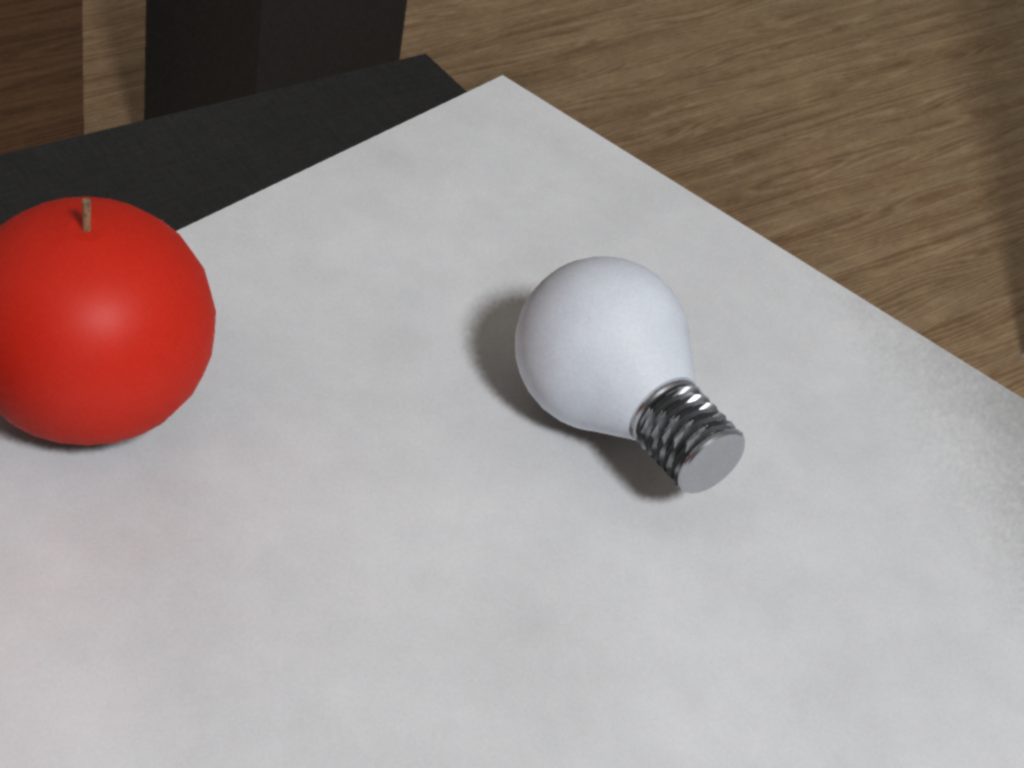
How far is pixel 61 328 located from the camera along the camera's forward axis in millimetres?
468

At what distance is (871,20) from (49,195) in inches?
91.79

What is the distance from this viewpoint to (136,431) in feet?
1.634

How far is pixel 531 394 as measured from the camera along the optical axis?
1.782 ft

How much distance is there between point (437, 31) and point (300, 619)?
211.5 centimetres

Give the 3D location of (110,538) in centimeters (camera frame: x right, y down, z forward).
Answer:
(-11.6, 4.5, 49.0)

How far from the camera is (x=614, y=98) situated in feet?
8.043

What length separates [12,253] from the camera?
1.565 feet

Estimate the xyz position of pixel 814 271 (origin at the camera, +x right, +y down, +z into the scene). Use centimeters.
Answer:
(11.5, -4.3, 64.1)

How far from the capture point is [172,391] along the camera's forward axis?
0.492 m

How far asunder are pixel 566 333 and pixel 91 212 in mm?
146

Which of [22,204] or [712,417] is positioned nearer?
[712,417]

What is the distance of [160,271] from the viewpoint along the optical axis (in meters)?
0.483

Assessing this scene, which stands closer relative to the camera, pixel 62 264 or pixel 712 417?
pixel 62 264

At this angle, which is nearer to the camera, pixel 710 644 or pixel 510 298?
pixel 710 644

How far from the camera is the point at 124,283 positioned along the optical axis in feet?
1.559

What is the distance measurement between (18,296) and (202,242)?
131 millimetres
